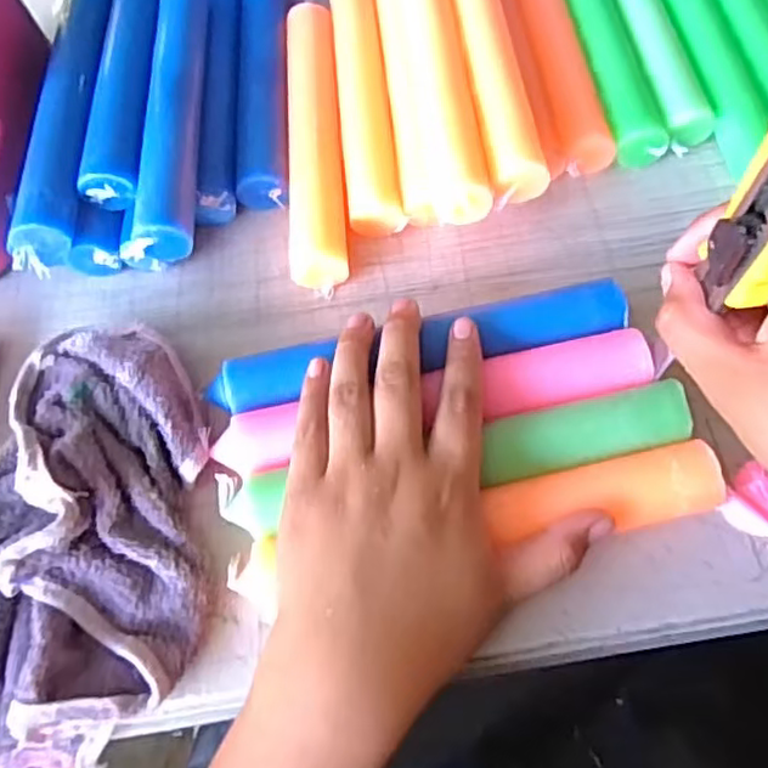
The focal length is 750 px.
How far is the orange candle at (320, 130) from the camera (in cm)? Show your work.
Edges: (303, 2), (320, 293)
True span ≈ 16.6 cm
Span in the image = √((320 - 303)² + (293 - 2)²) = 291 px
Distance from the camera = focal length · true span / span in the image = 750 · 16.6 / 291 = 42.8 cm
